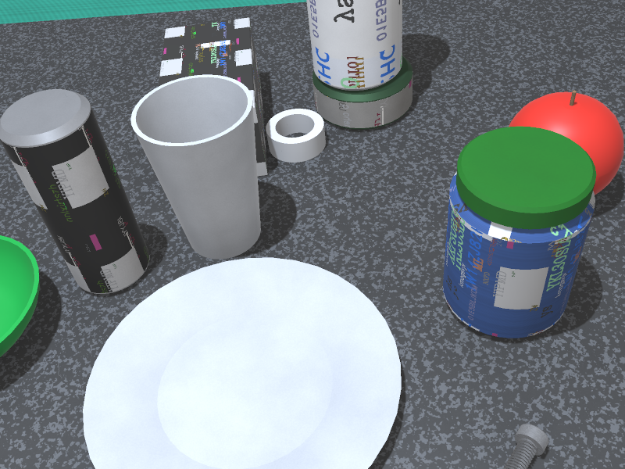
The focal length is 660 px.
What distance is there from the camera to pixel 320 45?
515 millimetres

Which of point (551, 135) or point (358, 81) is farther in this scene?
point (358, 81)

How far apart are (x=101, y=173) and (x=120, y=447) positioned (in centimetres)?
15.7

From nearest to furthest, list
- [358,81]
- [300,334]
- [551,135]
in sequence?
[551,135] → [300,334] → [358,81]

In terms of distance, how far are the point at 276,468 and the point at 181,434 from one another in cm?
5.9

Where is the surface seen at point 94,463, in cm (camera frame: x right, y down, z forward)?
(-11.5, 12.1, 34.8)

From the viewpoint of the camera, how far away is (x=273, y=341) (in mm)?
405

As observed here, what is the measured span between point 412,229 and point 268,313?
0.122 m

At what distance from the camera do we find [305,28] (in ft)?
2.246

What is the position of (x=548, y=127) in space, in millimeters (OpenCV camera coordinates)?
(153, -69, 427)

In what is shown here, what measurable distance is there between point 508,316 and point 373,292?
0.299 feet

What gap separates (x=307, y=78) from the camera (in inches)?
24.30

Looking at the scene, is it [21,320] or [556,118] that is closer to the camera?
[21,320]

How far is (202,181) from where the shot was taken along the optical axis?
402 millimetres

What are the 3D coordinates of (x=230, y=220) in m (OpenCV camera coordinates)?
(-0.055, -0.009, 0.436)

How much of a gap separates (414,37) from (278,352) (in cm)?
38.6

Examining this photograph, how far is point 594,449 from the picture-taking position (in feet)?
1.125

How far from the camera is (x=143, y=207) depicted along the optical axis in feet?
1.675

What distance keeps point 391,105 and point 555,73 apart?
162mm

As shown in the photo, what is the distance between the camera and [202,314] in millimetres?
421

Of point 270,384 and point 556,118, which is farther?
point 556,118

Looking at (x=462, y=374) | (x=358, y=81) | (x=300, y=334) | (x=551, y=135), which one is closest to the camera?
(x=551, y=135)

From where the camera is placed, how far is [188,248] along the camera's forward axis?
1.555 ft
